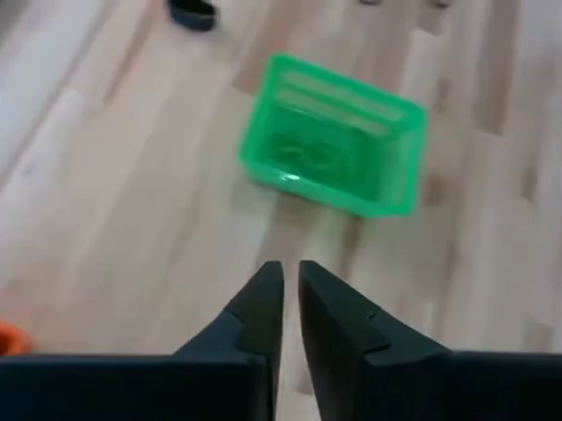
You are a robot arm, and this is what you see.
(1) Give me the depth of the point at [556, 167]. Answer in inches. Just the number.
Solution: 17.6
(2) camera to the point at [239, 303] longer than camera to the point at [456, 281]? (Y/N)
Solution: N
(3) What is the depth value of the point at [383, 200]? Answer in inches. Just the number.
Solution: 14.2
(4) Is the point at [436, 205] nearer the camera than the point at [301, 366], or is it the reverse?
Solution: point at [301, 366]
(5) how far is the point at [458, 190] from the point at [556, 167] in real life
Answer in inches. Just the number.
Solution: 5.4
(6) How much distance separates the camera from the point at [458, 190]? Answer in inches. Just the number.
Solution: 16.0
